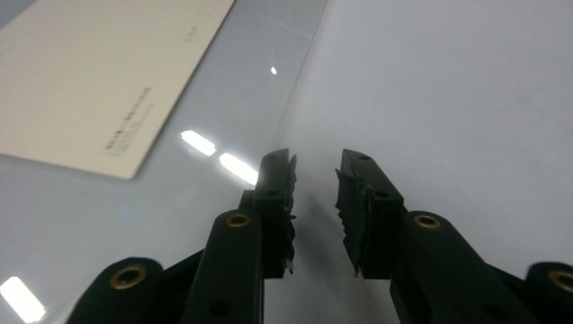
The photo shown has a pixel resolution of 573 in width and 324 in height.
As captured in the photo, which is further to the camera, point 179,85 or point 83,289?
point 179,85

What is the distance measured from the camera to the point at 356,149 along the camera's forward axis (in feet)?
0.458

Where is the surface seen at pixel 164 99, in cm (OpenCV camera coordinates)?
(-6.5, -3.3, 15.6)

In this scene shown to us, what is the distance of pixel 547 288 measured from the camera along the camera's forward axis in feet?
0.178

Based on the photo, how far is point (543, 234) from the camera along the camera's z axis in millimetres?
118

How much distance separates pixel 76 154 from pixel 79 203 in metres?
0.027

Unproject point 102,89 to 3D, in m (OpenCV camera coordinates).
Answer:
(-0.101, -0.040, 0.161)

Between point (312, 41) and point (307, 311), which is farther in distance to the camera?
point (312, 41)

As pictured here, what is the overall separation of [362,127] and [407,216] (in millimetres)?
80

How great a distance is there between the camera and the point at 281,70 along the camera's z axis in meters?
0.168

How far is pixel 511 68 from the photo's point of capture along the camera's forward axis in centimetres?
16.6

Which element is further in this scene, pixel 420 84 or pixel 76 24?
pixel 76 24

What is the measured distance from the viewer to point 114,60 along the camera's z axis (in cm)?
17.4

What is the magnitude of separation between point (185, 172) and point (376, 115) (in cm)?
9.7

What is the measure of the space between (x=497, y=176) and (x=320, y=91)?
0.305 ft

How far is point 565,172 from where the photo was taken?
5.16 inches

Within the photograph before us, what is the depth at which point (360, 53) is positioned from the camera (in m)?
0.174
